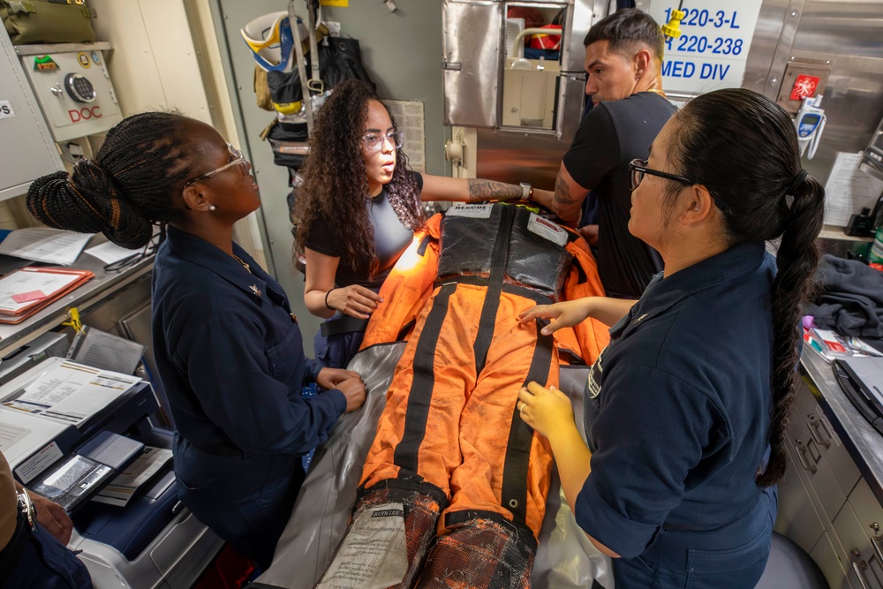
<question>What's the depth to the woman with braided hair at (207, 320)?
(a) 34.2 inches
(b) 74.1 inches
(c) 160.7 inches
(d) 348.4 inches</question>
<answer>(a)</answer>
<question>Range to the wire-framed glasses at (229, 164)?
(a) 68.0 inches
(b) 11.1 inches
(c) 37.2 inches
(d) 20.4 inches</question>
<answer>(c)</answer>
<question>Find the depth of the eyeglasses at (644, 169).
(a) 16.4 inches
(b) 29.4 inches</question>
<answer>(b)</answer>
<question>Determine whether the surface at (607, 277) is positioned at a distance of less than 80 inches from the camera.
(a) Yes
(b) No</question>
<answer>(a)</answer>
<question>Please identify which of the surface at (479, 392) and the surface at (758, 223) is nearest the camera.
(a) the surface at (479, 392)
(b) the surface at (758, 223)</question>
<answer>(b)</answer>
